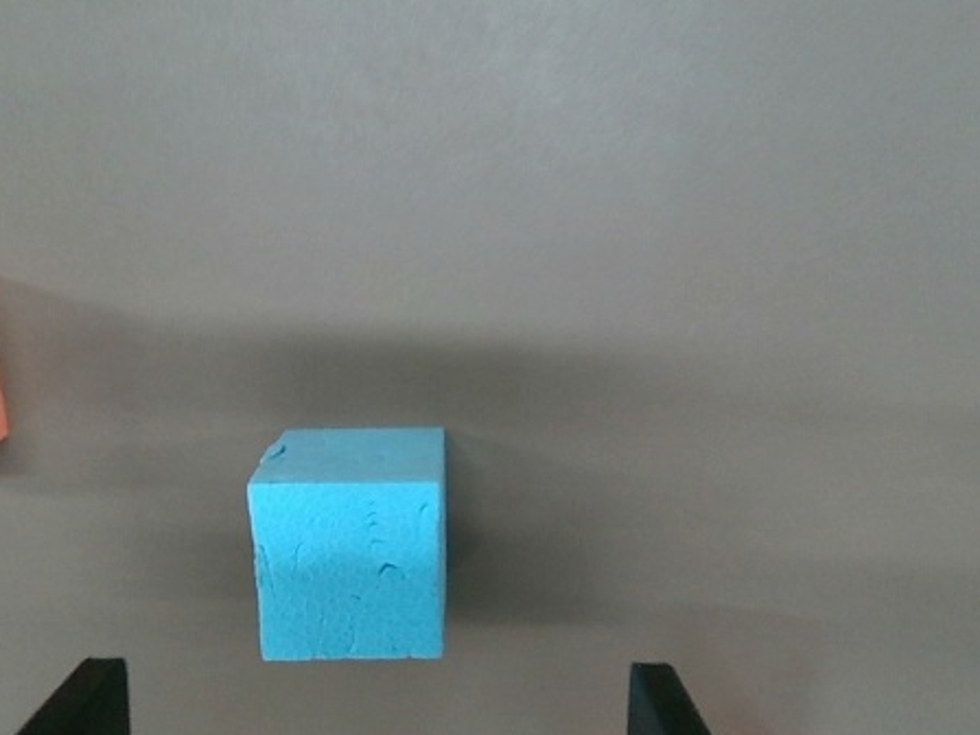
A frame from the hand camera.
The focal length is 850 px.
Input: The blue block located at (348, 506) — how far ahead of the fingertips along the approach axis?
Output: 92 millimeters ahead.
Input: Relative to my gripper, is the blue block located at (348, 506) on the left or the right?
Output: Left, judging by the image.
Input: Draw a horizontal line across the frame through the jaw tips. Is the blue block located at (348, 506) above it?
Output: Yes.
